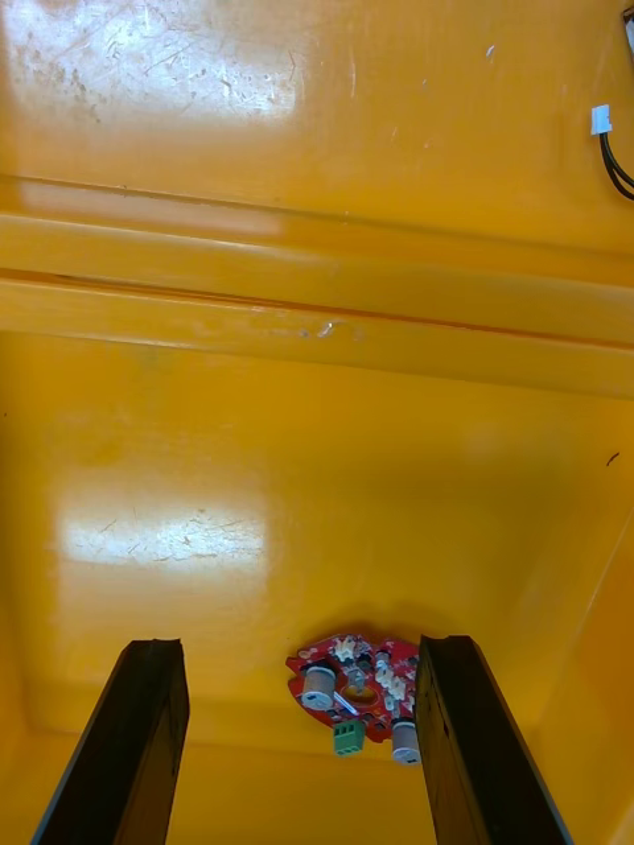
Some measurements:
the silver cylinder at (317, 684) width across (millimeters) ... 15
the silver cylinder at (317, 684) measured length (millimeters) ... 22
